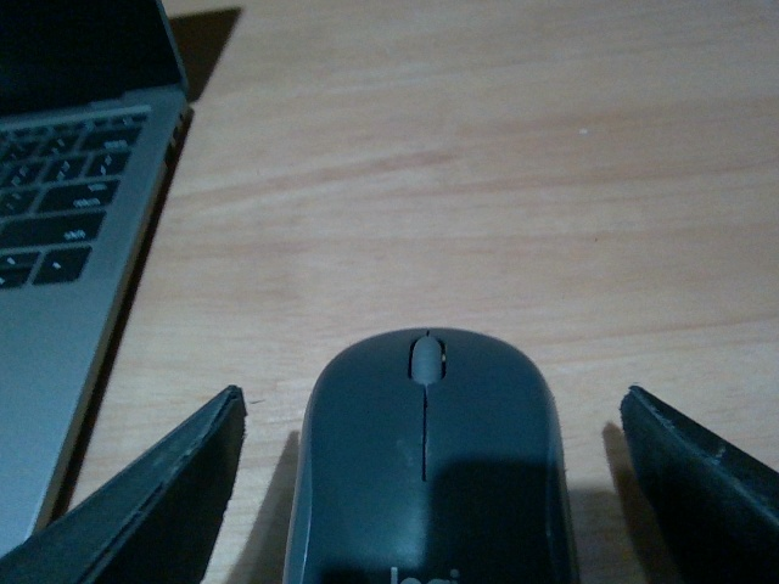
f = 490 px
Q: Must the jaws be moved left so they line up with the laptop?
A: Yes
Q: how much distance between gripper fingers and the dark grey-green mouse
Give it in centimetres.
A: 1.6 cm
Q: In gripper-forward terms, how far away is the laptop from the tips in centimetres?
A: 7.3 cm
